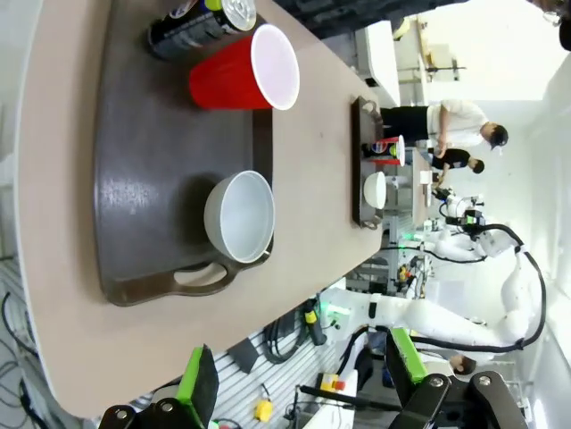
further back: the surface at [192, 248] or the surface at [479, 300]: surface at [479, 300]
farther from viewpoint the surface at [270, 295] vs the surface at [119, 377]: surface at [270, 295]
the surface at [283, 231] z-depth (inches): 23.7
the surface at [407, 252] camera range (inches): 101.9
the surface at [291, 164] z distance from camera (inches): 24.2
